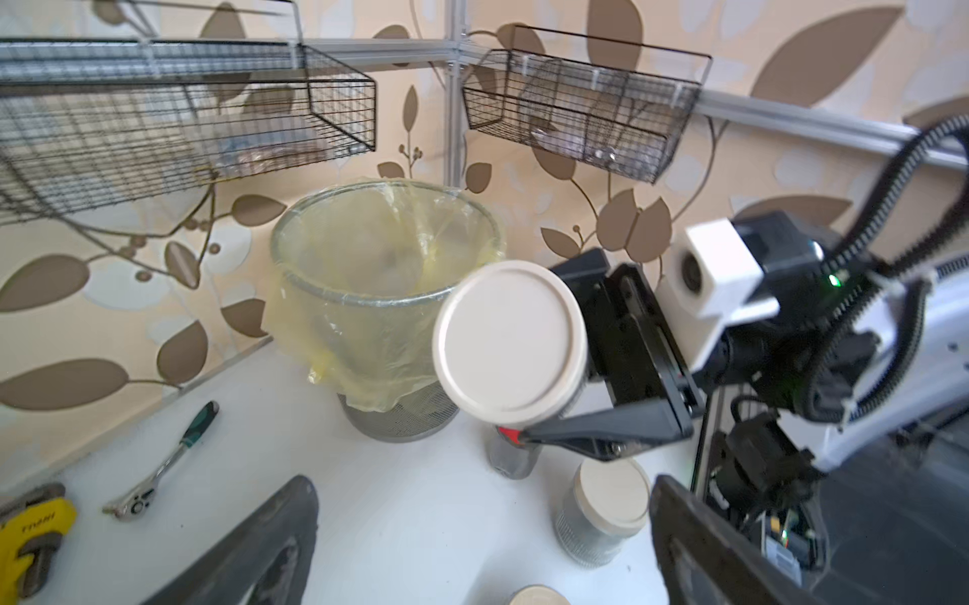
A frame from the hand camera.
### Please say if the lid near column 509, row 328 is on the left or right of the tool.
Right.

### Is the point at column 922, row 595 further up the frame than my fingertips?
No.

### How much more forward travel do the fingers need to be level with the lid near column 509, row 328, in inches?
3 inches.

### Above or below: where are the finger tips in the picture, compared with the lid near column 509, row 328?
Below.

